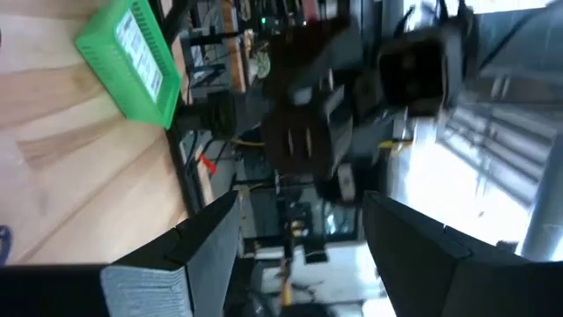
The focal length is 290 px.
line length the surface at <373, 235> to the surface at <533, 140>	3.084 m
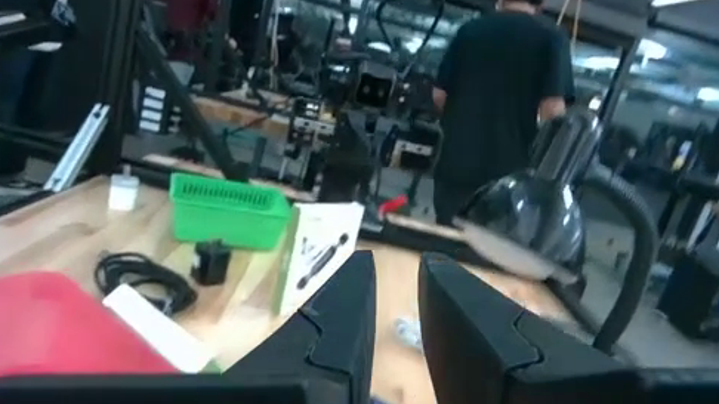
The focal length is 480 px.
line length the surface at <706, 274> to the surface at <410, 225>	3.051 m
